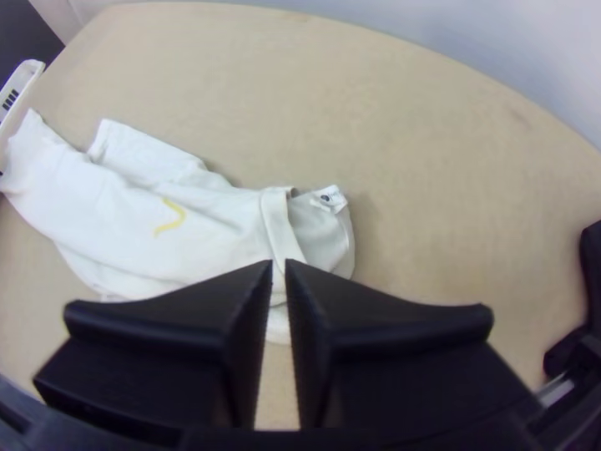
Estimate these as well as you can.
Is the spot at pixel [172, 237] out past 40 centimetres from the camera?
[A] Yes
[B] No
[B] No
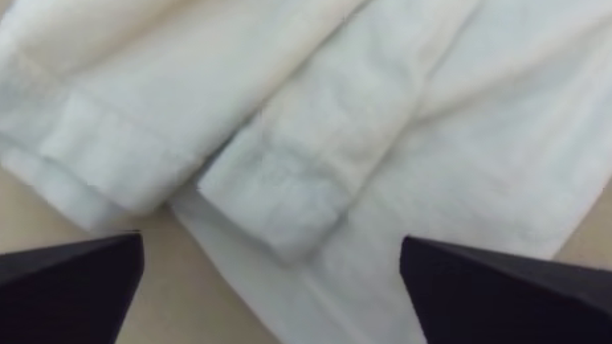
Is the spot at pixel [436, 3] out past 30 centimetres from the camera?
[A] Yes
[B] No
[B] No
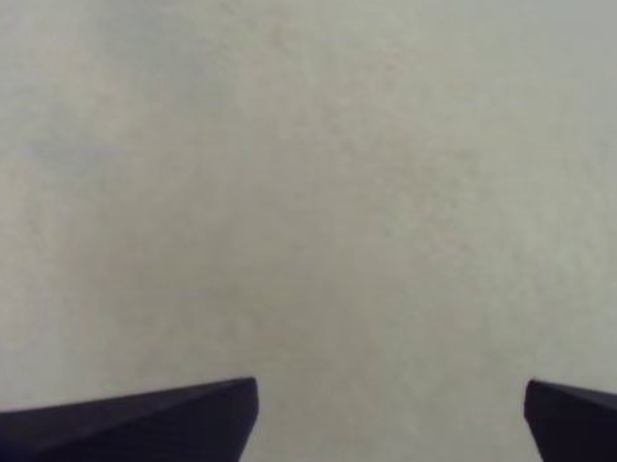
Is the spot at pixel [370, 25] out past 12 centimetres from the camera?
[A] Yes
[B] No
[A] Yes
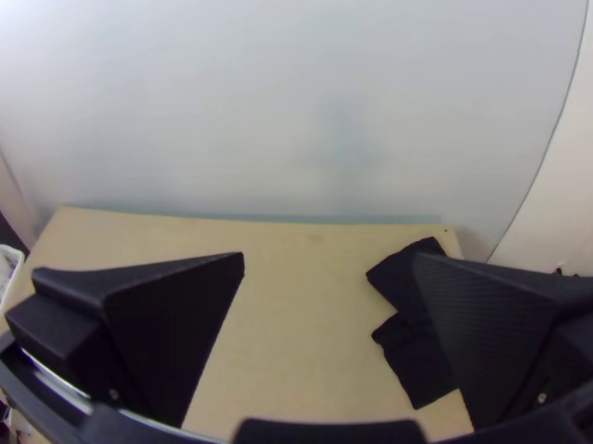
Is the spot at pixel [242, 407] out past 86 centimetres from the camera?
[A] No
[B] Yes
[A] No
